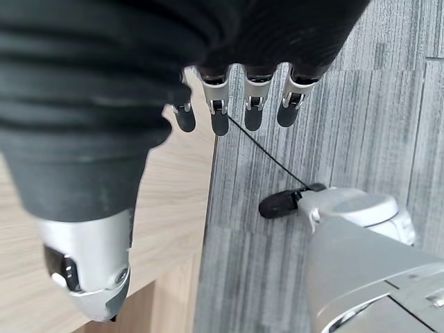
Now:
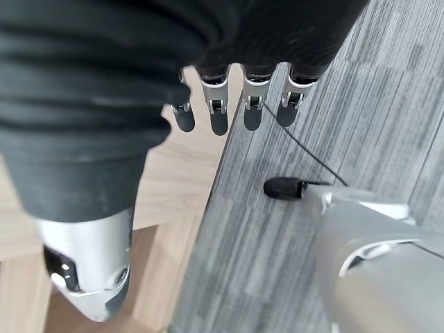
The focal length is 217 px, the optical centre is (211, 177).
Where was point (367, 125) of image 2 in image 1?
[348, 130]
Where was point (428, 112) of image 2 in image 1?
[405, 106]
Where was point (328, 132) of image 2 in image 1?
[311, 143]
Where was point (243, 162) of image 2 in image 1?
[232, 188]
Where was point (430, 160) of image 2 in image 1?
[418, 153]
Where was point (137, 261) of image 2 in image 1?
[141, 313]
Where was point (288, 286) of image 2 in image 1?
[306, 309]
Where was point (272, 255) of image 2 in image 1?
[282, 279]
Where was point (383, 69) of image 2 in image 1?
[351, 72]
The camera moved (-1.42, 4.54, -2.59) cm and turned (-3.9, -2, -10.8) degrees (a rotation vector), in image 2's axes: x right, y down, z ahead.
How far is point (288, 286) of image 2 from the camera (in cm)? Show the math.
Match in image 1: (306, 309)
Lens distortion: small
With the camera's turn undone = (306, 309) rotated by (3.9, 2, 10.8) degrees = (287, 307)
Disparity in y = 307 − 286 = 21 px
Pixels from centre = 307 − 177 = 130 px
Depth = (focal length × move down − pixels from centre × move ahead) / disparity = (217 × 4.54 − 130 × (-2.59)) / 21 = (985.18 − (-336.7)) / 21 = 1321.88 / 21 = 62.9 cm
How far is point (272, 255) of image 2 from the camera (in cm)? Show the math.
Match in image 1: (282, 279)
Lens distortion: small
With the camera's turn undone = (282, 279) rotated by (3.9, 2, 10.8) degrees = (269, 274)
Disparity in y = 274 − 255 = 19 px
Pixels from centre = 274 − 177 = 97 px
Depth = (focal length × move down − pixels from centre × move ahead) / disparity = (217 × 4.54 − 97 × (-2.59)) / 19 = (985.18 − (-251.23)) / 19 = 1236.41 / 19 = 65.1 cm
